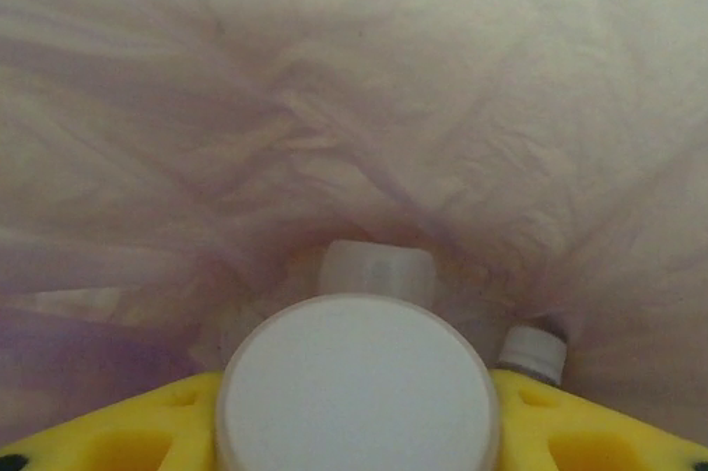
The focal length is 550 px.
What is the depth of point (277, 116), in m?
0.143
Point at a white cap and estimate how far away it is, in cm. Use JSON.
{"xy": [356, 421], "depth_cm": 7.1}
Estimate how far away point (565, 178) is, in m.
0.178
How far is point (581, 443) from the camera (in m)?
0.069
